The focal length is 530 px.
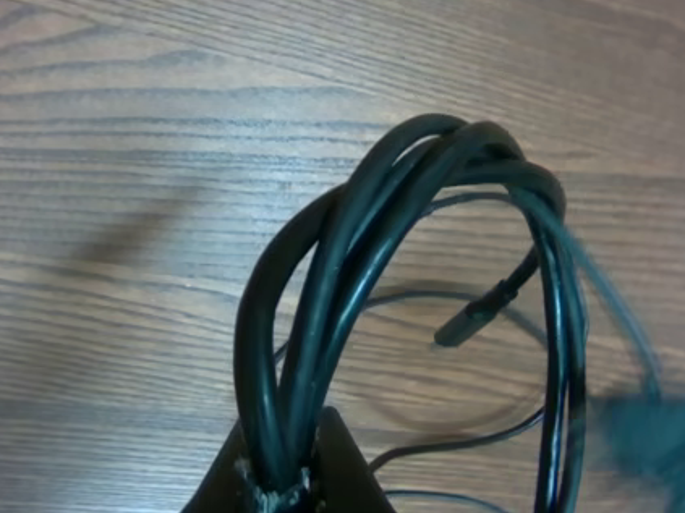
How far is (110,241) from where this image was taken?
0.854ft

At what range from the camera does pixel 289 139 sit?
289mm

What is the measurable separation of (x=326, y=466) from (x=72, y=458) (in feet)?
0.809

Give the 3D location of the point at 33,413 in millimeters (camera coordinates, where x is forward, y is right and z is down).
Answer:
(253, -155, 79)

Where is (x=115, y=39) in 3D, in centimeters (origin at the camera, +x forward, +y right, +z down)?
(25.6, -11.5, -11.0)

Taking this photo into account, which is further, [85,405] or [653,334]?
[653,334]

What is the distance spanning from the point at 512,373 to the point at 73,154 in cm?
28.8

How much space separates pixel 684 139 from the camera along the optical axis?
0.384 m

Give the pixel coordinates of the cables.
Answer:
(305,342)

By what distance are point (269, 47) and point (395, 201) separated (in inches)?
9.42

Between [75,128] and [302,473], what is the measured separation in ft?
0.793

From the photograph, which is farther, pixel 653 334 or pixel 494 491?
pixel 653 334

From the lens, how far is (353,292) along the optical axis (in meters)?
0.072

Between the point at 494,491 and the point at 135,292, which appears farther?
the point at 494,491

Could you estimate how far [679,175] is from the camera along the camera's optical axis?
0.384 meters

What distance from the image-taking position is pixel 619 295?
371 millimetres

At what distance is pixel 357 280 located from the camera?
0.072m

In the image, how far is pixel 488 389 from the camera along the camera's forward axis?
0.340 meters
